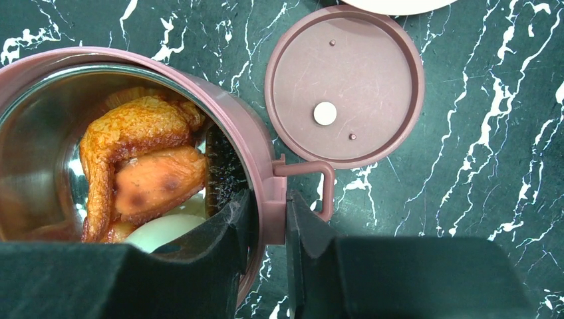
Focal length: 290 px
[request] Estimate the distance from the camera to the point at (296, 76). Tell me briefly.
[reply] It's about 26.7 centimeters away.
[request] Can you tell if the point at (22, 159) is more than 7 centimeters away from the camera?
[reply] yes
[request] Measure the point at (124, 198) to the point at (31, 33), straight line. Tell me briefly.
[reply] Looks like 22.9 centimeters.
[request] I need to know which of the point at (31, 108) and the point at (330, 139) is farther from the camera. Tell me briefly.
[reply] It would be the point at (330, 139).
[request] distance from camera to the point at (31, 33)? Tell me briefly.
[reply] The depth is 26.8 centimeters.
